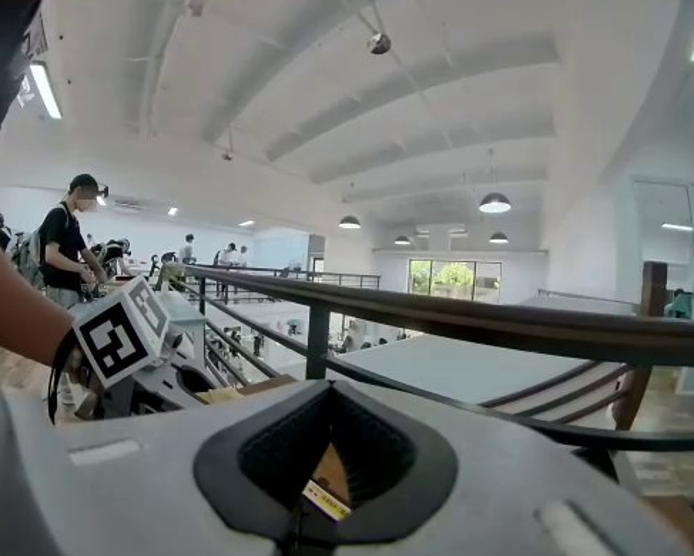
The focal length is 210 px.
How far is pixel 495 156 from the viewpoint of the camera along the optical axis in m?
3.370

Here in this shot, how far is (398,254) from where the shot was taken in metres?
5.962

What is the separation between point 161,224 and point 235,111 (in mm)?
3456

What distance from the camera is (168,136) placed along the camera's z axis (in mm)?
2964

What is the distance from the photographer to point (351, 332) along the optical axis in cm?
811.1

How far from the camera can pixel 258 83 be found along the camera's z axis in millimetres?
2193

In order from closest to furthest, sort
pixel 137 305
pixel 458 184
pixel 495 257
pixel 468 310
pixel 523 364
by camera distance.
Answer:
pixel 137 305 < pixel 468 310 < pixel 523 364 < pixel 458 184 < pixel 495 257

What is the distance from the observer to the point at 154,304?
186 millimetres

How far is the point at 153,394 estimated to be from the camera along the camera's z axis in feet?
0.464

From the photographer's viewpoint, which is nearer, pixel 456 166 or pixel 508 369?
pixel 508 369

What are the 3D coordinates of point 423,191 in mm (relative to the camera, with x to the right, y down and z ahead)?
(1834, -2028, 4759)

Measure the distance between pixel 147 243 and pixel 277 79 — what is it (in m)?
4.720

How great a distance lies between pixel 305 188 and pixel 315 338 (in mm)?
5221

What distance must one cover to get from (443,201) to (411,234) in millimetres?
1267

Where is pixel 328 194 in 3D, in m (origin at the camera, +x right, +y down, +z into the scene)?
(-0.482, -2.233, 5.506)

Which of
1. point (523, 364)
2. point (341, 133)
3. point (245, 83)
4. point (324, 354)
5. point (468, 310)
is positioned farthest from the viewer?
point (341, 133)

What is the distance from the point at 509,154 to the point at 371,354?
434.0cm

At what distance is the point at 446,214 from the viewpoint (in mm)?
5490

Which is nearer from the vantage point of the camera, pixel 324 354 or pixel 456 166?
pixel 324 354

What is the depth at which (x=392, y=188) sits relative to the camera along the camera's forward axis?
5.110 m

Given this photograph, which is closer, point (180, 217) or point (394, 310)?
point (394, 310)

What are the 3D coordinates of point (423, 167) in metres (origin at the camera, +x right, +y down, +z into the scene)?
(1.683, -2.373, 4.230)

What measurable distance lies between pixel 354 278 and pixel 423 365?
13.069 ft
